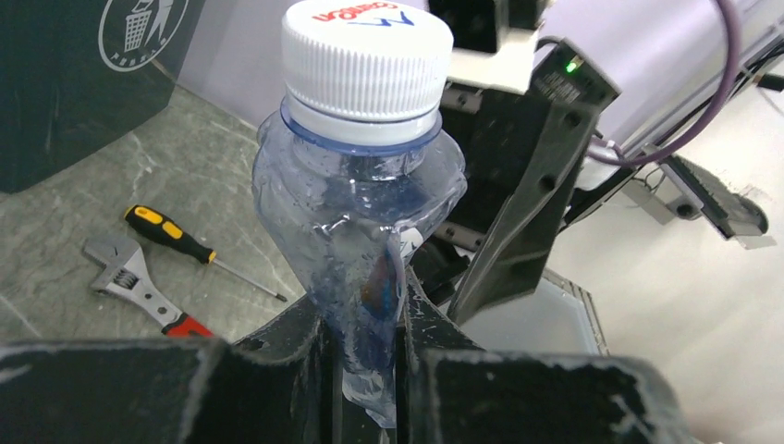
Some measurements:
Q: Hey, is the wrench @ x=123, y=281 at most 28 cm away from the gripper's fingertips if you measure in a straight line?
A: Nope.
Q: When the white cap @ x=366, y=50 is the comparison point, does the wrench @ x=123, y=281 sit farther from the camera or closer to it?
A: Farther.
Q: which way does the wrench @ x=123, y=281 need to move to get to the white cap @ x=366, y=50? left or right?
A: Right.
